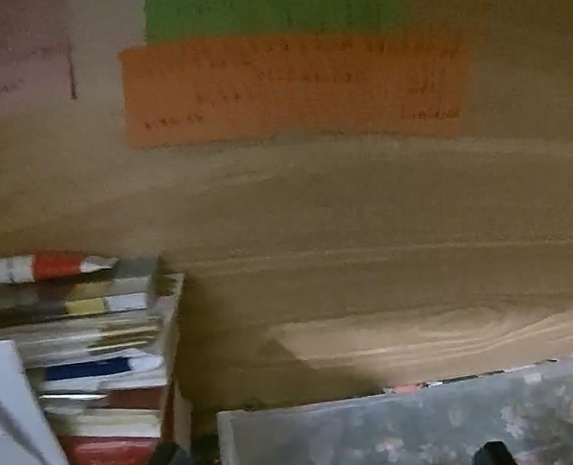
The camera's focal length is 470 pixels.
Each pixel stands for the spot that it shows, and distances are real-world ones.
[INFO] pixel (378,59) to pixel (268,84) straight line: 65mm
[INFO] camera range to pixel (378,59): 264mm
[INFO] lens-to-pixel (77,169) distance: 267mm
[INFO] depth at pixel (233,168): 282mm
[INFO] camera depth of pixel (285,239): 305mm
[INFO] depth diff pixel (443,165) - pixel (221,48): 44mm
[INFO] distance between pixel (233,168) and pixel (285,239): 58mm
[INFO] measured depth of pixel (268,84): 264mm
